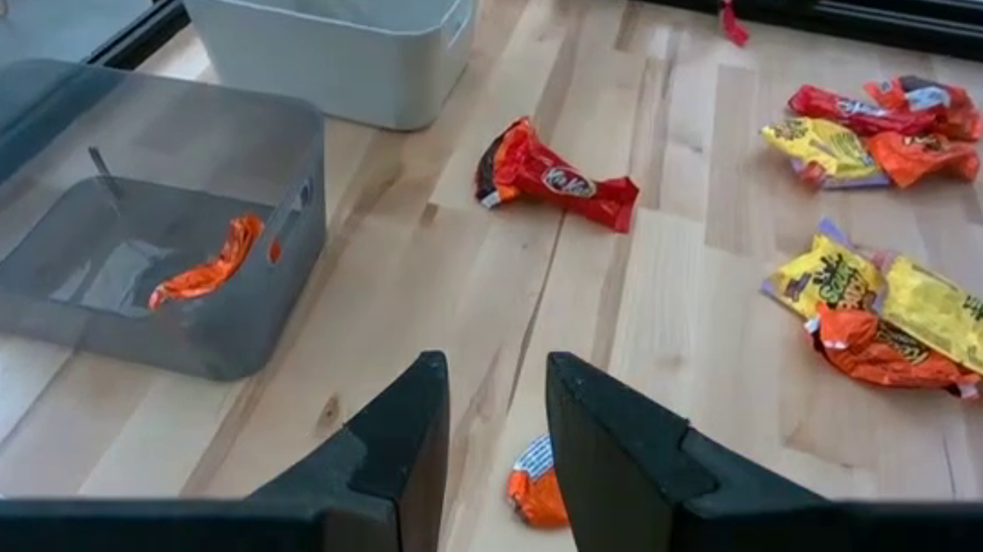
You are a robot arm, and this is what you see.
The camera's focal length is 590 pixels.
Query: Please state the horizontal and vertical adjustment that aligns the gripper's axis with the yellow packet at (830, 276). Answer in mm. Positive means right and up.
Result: [211, -61]
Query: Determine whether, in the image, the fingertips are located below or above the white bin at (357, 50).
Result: Below
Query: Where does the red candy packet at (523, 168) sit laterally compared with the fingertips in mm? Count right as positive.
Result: 38
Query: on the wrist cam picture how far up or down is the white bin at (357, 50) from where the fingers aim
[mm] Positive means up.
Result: 61
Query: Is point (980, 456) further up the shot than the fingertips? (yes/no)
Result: No
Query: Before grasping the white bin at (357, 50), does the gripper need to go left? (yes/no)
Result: Yes
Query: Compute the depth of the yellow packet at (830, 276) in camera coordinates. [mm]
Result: 337
